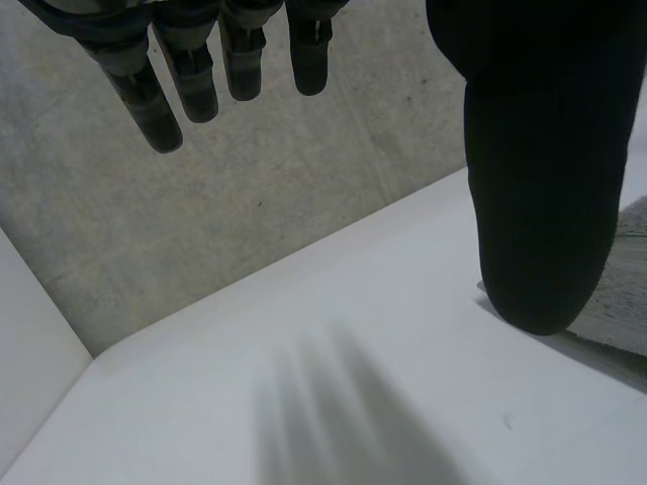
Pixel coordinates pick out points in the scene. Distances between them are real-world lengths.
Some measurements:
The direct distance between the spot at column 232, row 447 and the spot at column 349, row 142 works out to 52.4 cm.
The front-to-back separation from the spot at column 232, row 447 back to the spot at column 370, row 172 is 42.5 cm.
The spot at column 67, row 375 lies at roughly 55.5 cm from the camera.
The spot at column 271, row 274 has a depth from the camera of 62.3 cm.
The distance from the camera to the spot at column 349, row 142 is 67.5 cm.
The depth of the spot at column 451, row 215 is 50.6 cm.
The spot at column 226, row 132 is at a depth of 63.2 cm.
